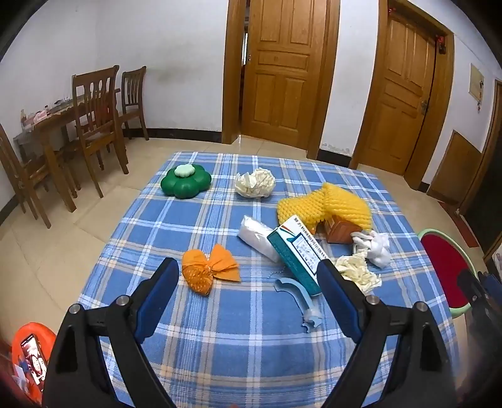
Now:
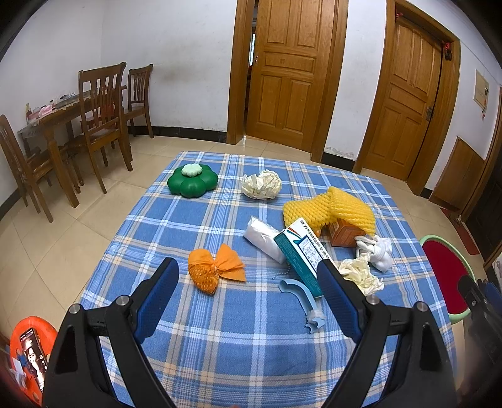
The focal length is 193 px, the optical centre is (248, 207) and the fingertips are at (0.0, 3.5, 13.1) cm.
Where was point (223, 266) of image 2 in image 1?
[217, 266]
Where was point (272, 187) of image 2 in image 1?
[266, 185]
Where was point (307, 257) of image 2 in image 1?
[302, 255]
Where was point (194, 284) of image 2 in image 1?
[188, 285]
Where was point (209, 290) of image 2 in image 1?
[203, 291]
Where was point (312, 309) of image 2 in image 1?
[308, 308]
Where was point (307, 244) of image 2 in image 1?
[301, 242]
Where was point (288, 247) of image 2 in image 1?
[282, 246]
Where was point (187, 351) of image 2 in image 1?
[183, 353]
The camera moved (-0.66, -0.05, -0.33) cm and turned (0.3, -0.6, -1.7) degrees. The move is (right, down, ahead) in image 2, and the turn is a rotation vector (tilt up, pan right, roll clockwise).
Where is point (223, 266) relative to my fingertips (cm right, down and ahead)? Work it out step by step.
In image 1: (217, 266)
Lens distortion: small
Corrected for the turn = (217, 266) rotated by (-0.3, 0.6, 1.7) degrees = (217, 266)
Disparity in x = 217 - 223 = -6 px, too small to triangulate
Estimated depth: about 21.9 cm
Right of the camera: about -3.0 cm
Down from the camera: about 6.9 cm
Offset = (right, down, depth) - fingertips = (-3.0, 6.9, 21.9) - (0.0, 3.5, 13.1) = (-3.0, 3.4, 8.8) cm
Between the fingers? no
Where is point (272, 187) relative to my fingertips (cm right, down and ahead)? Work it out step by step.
In image 1: (266, 185)
Lens distortion: small
Corrected for the turn = (266, 185) rotated by (-0.3, 0.6, 1.7) degrees = (269, 187)
Disparity in x = 269 - 272 = -3 px, too small to triangulate
Estimated depth: about 31.6 cm
Right of the camera = (x - centre x) * depth / focal length = (272 - 248) * 31.6 / 193 = 3.9 cm
Down from the camera = (y - centre y) * depth / focal length = (187 - 207) * 31.6 / 193 = -3.3 cm
Offset = (right, down, depth) - fingertips = (3.9, -3.3, 31.6) - (0.0, 3.5, 13.1) = (3.9, -6.8, 18.5) cm
Between the fingers? no
